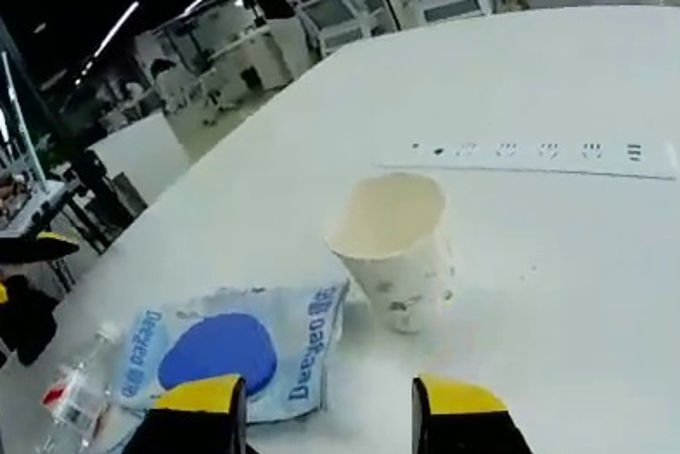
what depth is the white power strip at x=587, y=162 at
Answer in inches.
9.8 in
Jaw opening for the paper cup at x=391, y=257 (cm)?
5.3 cm
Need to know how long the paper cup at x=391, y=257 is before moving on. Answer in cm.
9.2 cm
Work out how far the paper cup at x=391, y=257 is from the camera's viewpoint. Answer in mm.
164 mm
